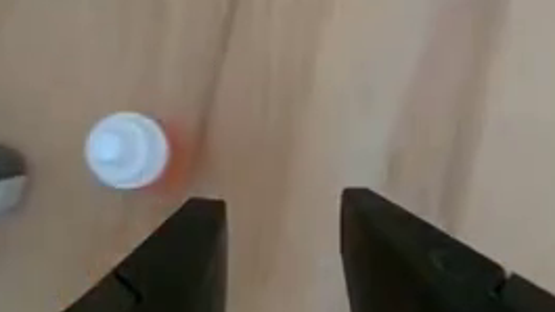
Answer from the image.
the surface at [34, 40] distance from viewpoint: 18.0 centimetres
the surface at [553, 51] camera range: 18.1 centimetres
the surface at [308, 72] distance from lens: 18.1 centimetres
the surface at [401, 78] depth value: 18.1 centimetres
the surface at [392, 149] camera depth: 18.2 centimetres
viewer distance to the surface at [329, 74]: 18.1 centimetres
